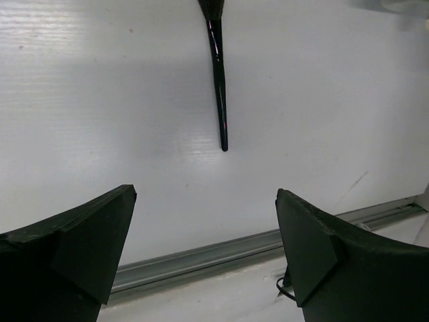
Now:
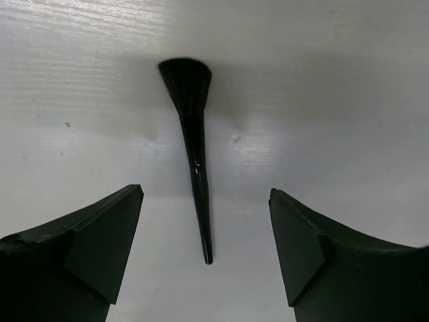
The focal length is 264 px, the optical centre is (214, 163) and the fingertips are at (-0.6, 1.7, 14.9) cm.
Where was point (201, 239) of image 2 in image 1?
[219, 122]
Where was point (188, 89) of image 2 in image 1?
out of view
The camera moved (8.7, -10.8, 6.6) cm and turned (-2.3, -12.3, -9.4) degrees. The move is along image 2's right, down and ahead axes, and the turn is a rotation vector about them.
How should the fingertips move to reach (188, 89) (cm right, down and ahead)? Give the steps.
In image 1: out of view, so can't triangulate
Depth by eye ≈ 15.5 cm
Right of the camera = (x − centre x) × depth ÷ focal length = (188 − 214) × 15.5 ÷ 264 = -1.5 cm
Down from the camera = (y − centre y) × depth ÷ focal length = (89 − 163) × 15.5 ÷ 264 = -4.3 cm
Offset = (right, down, depth) − fingertips = (-1.5, -4.3, 15.5) − (-0.6, 1.7, 14.9) = (-0.9, -6.0, 0.6) cm
Between the fingers? no
